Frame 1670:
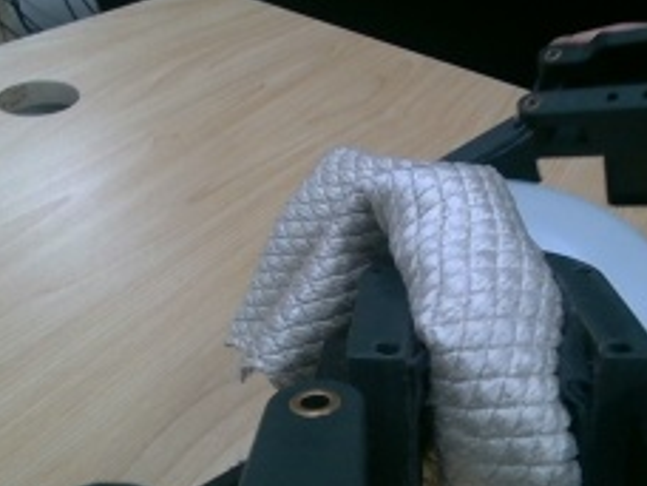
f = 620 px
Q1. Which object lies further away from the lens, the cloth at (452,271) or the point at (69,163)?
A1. The point at (69,163).

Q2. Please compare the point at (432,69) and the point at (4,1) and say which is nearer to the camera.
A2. The point at (432,69).

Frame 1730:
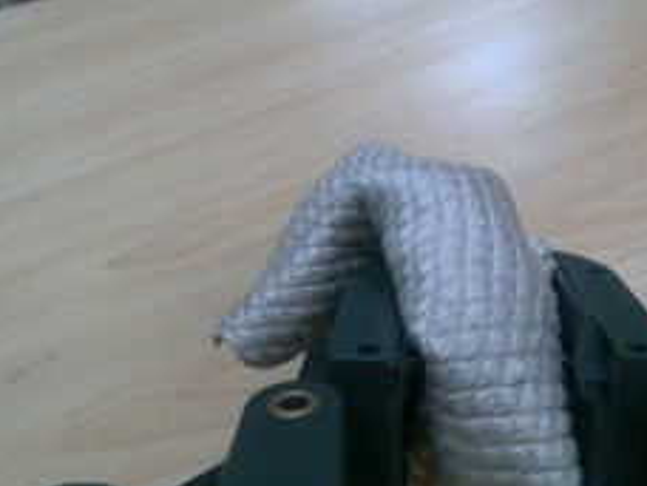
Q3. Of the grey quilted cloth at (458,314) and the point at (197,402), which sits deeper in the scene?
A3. The point at (197,402).

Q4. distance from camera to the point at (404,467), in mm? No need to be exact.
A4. ~82 millimeters.

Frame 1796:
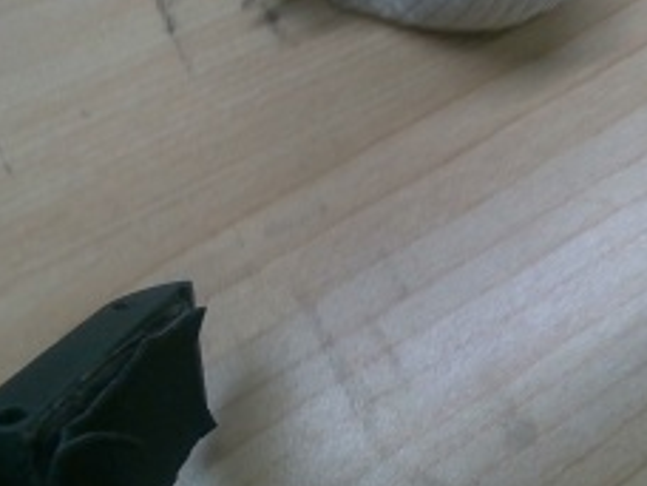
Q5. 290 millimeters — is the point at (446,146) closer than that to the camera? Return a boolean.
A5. True

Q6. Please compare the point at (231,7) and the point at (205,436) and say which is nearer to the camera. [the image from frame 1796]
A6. The point at (205,436).

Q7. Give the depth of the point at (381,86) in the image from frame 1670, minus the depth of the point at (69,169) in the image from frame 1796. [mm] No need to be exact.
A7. 352 millimeters.

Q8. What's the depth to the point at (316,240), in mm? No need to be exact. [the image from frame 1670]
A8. ~104 millimeters.

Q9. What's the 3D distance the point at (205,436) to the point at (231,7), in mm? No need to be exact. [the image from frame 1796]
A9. ~95 millimeters.

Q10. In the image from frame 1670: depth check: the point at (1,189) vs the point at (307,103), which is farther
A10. The point at (307,103).

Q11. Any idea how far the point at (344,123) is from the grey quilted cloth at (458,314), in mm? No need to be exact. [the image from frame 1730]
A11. ~167 millimeters.

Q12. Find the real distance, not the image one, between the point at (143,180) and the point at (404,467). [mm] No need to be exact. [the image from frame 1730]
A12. ~173 millimeters.

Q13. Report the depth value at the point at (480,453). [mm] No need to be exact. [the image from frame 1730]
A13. ~75 millimeters.

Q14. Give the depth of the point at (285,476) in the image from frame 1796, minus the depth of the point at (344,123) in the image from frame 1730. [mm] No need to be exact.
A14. -136 millimeters.

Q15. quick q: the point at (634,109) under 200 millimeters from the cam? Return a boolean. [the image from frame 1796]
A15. True

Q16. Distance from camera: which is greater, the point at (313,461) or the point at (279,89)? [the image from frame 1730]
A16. The point at (279,89).

